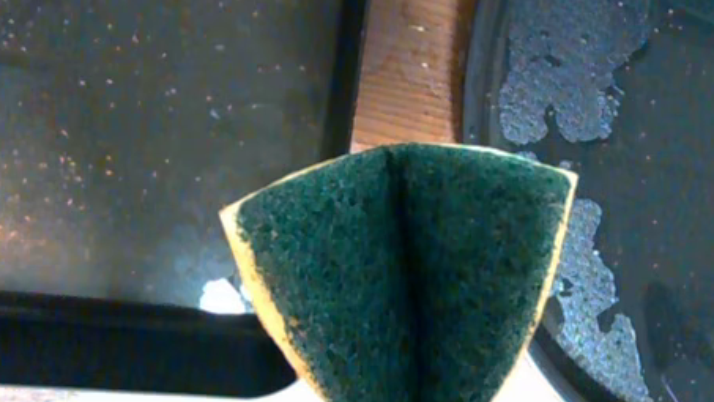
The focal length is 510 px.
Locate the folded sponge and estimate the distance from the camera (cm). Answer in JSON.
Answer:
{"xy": [409, 292], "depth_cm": 7.6}

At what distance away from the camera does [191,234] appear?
0.685ft

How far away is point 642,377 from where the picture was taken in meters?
0.235

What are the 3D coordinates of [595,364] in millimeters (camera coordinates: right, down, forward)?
(115, 79, 232)

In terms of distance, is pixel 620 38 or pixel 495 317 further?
pixel 620 38

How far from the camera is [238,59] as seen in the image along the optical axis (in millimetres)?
199

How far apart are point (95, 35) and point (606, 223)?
217 millimetres

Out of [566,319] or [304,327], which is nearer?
[304,327]

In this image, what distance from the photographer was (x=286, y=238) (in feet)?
0.242

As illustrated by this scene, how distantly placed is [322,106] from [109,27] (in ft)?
0.260

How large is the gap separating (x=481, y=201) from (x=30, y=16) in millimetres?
187

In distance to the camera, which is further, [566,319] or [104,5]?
[566,319]

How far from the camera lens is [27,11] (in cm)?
19.2

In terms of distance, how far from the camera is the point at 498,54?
203mm

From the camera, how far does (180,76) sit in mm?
199

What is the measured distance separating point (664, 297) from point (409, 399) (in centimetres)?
21.4

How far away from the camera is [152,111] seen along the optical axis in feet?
0.657

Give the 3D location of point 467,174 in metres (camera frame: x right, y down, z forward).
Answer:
(0.017, -0.004, 0.078)
